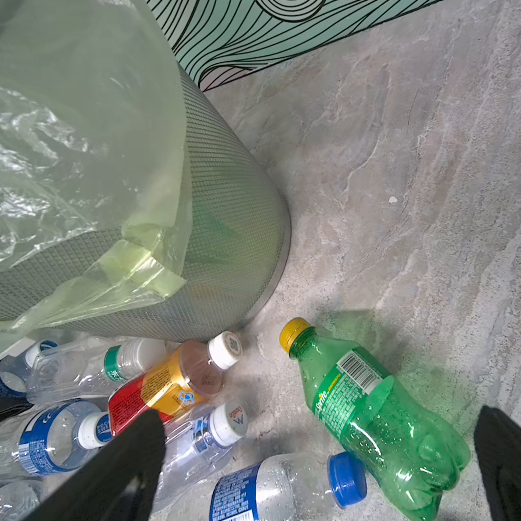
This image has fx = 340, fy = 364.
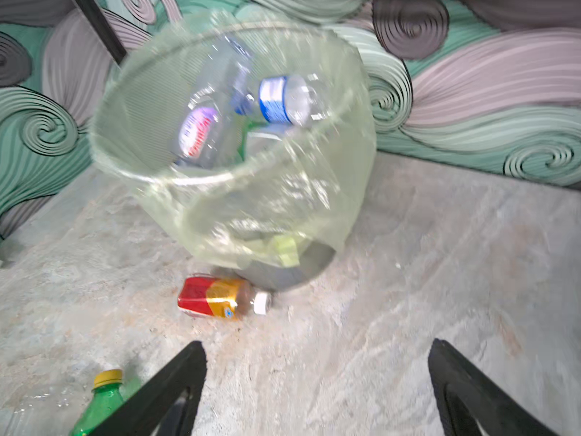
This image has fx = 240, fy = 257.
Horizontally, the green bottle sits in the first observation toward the right.
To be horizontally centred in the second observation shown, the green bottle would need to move right.
